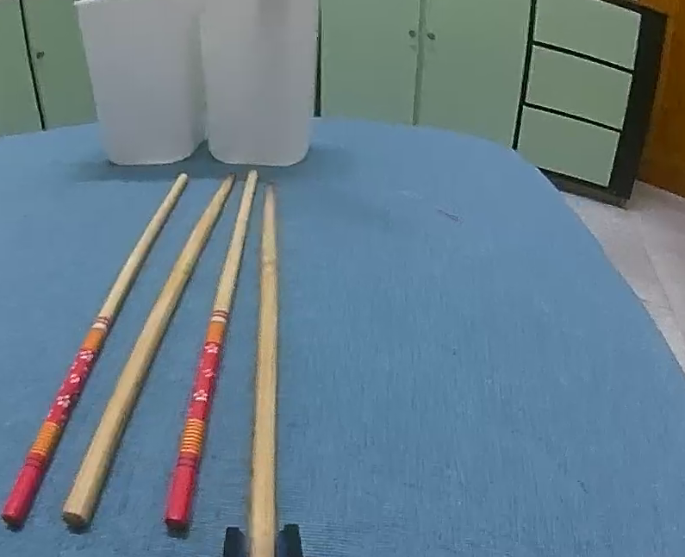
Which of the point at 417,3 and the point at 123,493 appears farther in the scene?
the point at 417,3

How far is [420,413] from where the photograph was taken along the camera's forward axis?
0.156 meters

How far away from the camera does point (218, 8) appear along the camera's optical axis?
0.274 metres

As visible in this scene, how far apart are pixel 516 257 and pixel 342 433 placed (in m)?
0.146

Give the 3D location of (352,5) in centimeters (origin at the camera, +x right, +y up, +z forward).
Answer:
(7.1, 96.8, 168.9)

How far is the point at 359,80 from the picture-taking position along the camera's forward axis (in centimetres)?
183.4

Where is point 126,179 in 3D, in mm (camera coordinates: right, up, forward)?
(-131, 67, 309)

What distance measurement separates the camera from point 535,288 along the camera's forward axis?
22.7 centimetres

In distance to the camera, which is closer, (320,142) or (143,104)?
(143,104)

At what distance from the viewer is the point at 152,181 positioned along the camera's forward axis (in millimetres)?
305

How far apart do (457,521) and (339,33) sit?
1.882m

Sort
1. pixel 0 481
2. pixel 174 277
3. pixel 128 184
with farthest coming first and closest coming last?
pixel 128 184
pixel 174 277
pixel 0 481

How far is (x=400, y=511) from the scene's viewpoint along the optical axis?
0.125 metres

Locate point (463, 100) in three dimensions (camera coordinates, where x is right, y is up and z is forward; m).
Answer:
(0.436, 0.641, 1.771)

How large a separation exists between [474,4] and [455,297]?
1.715 metres

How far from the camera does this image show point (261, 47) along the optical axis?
11.32 inches

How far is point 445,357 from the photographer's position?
0.591 feet

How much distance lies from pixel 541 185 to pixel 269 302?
24.0cm

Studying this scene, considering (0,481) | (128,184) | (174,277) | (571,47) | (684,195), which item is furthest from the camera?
(684,195)

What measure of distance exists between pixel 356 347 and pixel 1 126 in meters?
1.817

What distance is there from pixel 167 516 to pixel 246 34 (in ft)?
0.865

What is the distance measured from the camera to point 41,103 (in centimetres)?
167.1
